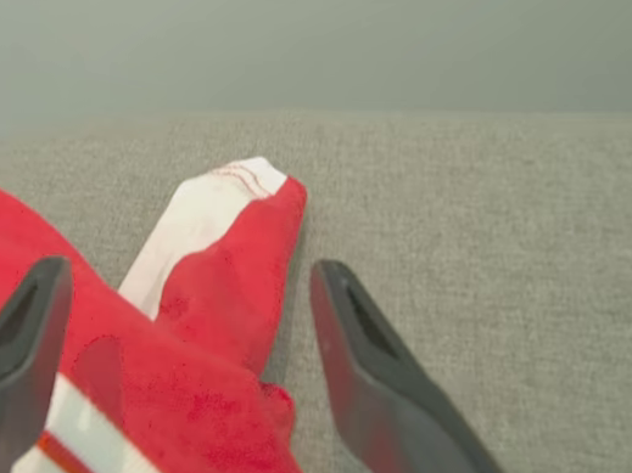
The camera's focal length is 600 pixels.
**depth from camera for the spot at <555, 220>
[cm]**
approx. 19.5 centimetres

**Find the distance between the spot at <496, 294> and the spot at <555, 220>. [cm]**
approx. 3.5 centimetres

**camera to the spot at <408, 215> distance pls
[cm]**
approx. 19.9 centimetres

**What's the camera-distance offset of the spot at <496, 294> beyond the spot at <443, 471>, in cm?**
approx. 10.4 centimetres

**What depth would a depth sensor at the camera report for the spot at <579, 17>, in cm?**
approx. 49.7 centimetres

**Depth estimate for the spot at <537, 21>, please. [cm]**
approx. 50.2 centimetres

**The spot at <55, 13> — depth, in cm?**
approx. 52.1 centimetres

